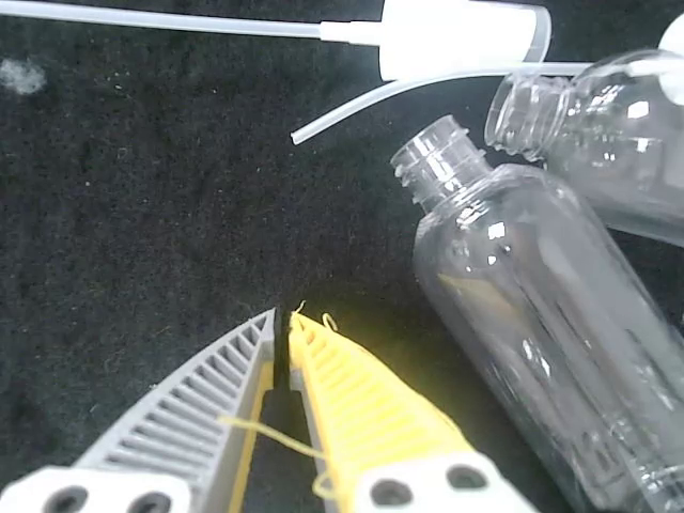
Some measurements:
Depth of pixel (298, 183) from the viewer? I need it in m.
0.149
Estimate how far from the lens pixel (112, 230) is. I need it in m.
0.149
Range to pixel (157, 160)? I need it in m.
0.151
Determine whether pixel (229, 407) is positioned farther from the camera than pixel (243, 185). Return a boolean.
false
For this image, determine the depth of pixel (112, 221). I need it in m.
0.149
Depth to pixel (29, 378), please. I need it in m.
0.147
